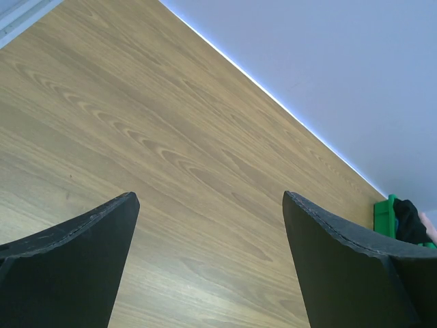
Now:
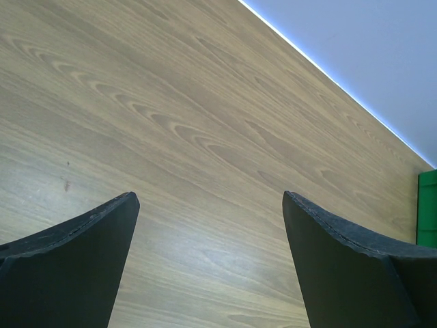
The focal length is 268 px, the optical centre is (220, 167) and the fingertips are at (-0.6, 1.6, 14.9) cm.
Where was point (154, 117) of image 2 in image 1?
[145, 142]
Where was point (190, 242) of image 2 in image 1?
[171, 250]
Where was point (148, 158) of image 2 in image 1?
[138, 176]
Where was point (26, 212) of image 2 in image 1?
[32, 215]
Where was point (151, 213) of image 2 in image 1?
[138, 223]
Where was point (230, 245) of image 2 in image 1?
[206, 255]
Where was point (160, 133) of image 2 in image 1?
[149, 156]
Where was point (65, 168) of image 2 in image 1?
[68, 180]
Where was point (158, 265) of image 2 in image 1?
[142, 269]
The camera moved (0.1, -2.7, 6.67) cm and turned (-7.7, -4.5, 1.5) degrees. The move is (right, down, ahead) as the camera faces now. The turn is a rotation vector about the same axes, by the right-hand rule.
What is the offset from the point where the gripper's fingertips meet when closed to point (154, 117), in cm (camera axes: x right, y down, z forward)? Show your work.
Same point in image 1: (145, 142)
Lens distortion: small
Corrected for the turn = (145, 142) rotated by (7.7, 4.5, -1.5) degrees = (165, 108)
Shift in x = 165 − 154 = 11 px
Pixels from centre = 165 − 220 = -55 px
Depth = (focal length × move right − pixels from centre × move ahead) ÷ shift = (268 × 0.1 − (-55) × 6.67) ÷ 11 = (26.8 − (-366.85)) ÷ 11 = 393.65 ÷ 11 = 35.8 cm
Right of the camera = (x − centre x) × depth ÷ focal length = (154 − 220) × 35.8 ÷ 268 = -8.8 cm
Down from the camera = (y − centre y) × depth ÷ focal length = (117 − 167) × 35.8 ÷ 268 = -6.7 cm
From the fingertips = (right, down, depth) − fingertips = (-8.8, -6.7, 35.8) − (-0.6, 1.6, 14.9) = (-8.2, -8.3, 20.9) cm
Between the fingers? no
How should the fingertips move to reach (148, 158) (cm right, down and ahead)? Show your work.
Same point in image 1: (138, 176)
Lens distortion: small
Corrected for the turn = (138, 176) rotated by (7.7, 4.5, -1.5) degrees = (160, 142)
Shift in y = 142 − 158 = -16 px
Pixels from centre = 142 − 167 = -25 px
Depth = (focal length × move down − pixels from centre × move ahead) ÷ shift = (268 × (-2.7) − (-25) × 6.67) ÷ (-16) = (-723.6 − (-166.75)) ÷ (-16) = -556.85 ÷ (-16) = 34.8 cm
Right of the camera = (x − centre x) × depth ÷ focal length = (148 − 220) × 34.8 ÷ 268 = -9.3 cm
Down from the camera = (y − centre y) × depth ÷ focal length = (158 − 167) × 34.8 ÷ 268 = -1.2 cm
From the fingertips = (right, down, depth) − fingertips = (-9.3, -1.2, 34.8) − (-0.6, 1.6, 14.9) = (-8.7, -2.8, 19.9) cm
Between the fingers? no
